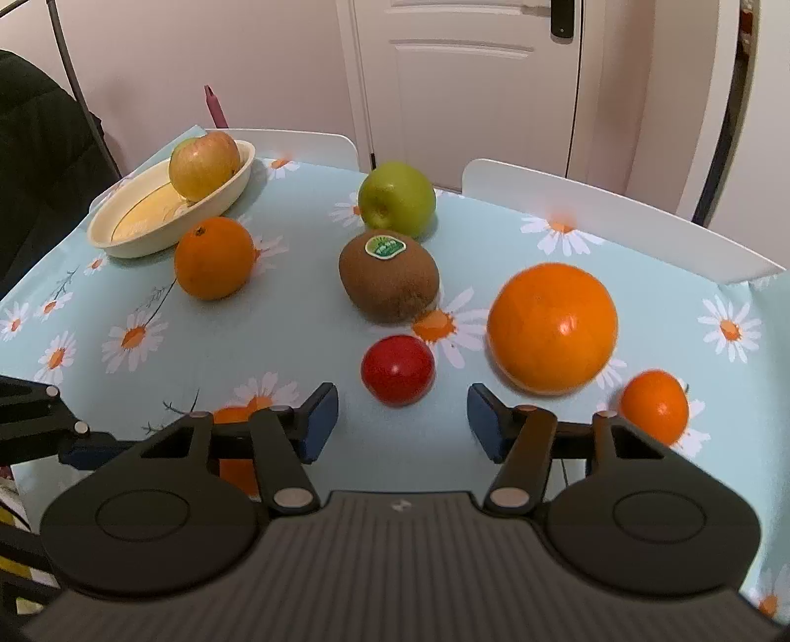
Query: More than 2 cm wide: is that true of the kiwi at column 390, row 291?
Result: yes
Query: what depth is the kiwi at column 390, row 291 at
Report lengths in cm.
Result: The kiwi at column 390, row 291 sits about 18.1 cm away.
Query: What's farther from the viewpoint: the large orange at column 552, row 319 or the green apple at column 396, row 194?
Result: The green apple sits farther back.
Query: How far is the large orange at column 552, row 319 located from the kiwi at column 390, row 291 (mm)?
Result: Looks like 79 mm.
